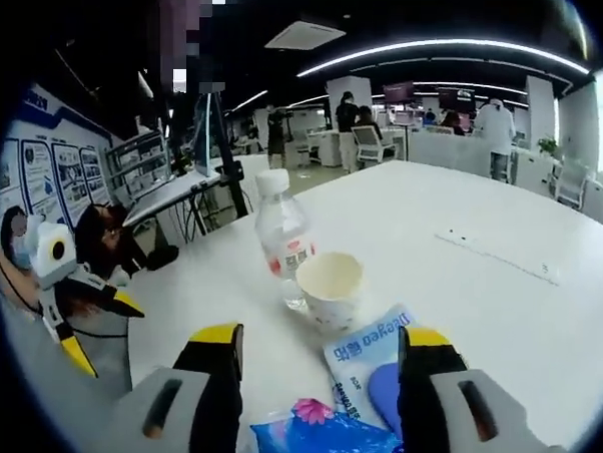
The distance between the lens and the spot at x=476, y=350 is 0.143 metres.
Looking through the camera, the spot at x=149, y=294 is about 0.339 metres away.
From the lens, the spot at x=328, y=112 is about 4.789 metres away.
